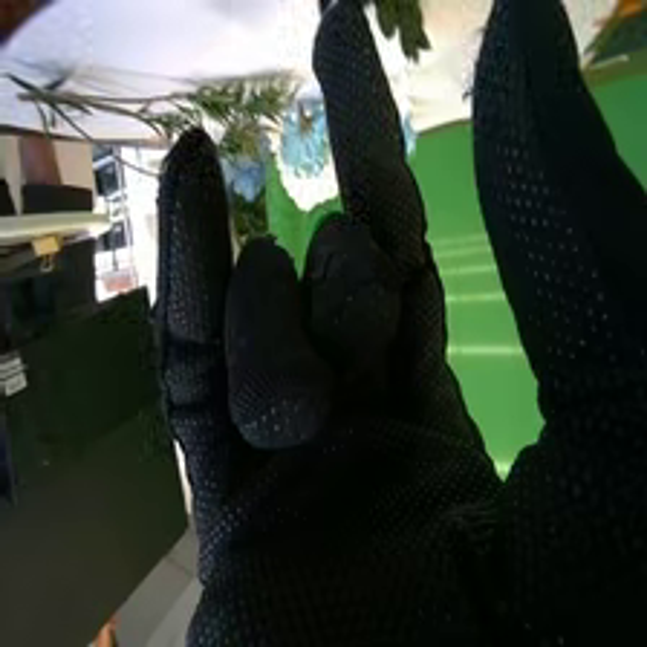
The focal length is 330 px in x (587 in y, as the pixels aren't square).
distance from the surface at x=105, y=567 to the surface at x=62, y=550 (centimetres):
8.4
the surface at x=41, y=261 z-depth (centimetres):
60.0
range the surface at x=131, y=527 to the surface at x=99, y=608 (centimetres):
9.7
